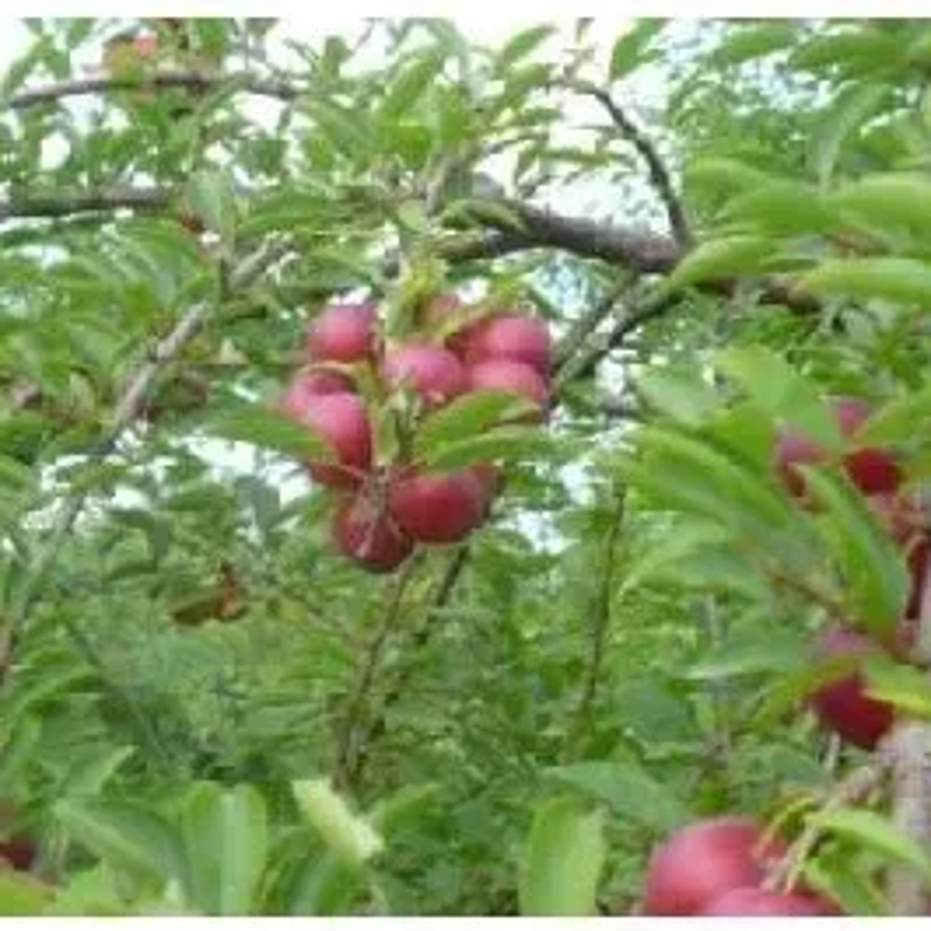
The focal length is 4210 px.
the dark red fruit at column 768, row 904 range from camera	1.13 metres
pixel column 449, row 341 range from camera	1.53 metres
pixel column 820, row 537 range from camera	1.24 metres
pixel column 362, row 393 range from camera	1.49 metres
